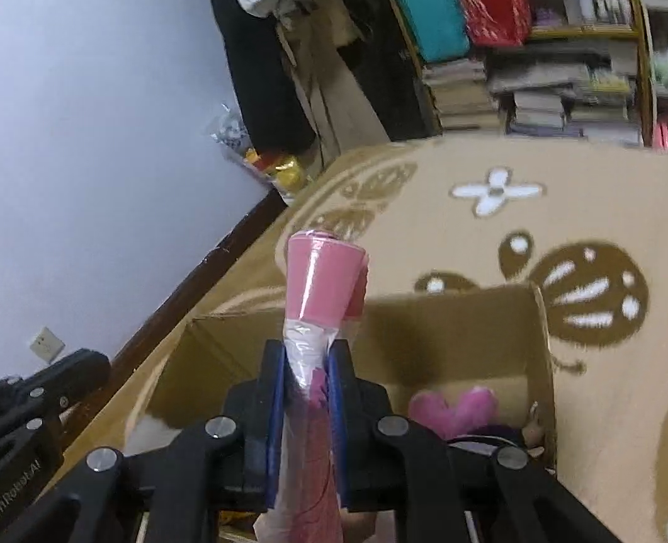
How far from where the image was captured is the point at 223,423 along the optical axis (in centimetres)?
8.1

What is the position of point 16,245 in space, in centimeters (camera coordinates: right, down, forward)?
(-86.5, -6.1, 80.2)

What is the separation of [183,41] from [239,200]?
0.595 metres

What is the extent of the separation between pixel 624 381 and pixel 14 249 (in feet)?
4.067

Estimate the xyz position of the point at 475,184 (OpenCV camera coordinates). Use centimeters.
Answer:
(17.3, -10.4, 44.2)

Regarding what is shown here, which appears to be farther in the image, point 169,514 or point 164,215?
point 164,215

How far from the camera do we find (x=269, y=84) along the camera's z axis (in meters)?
1.003

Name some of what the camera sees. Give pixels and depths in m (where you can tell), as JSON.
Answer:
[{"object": "clear plastic bag", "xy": [309, 432]}, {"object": "pink plush toy", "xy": [454, 411], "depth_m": 0.233}]

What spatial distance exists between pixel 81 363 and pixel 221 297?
0.345 metres

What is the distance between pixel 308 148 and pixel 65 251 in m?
0.805

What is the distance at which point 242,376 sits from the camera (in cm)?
33.2

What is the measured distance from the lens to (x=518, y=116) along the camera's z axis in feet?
3.207

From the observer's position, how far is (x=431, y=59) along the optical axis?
0.951 m

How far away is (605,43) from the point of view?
0.713 metres

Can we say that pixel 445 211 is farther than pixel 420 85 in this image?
No

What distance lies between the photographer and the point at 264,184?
1404mm

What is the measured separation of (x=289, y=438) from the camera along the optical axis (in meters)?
0.110

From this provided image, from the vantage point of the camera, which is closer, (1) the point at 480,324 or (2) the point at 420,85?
(1) the point at 480,324
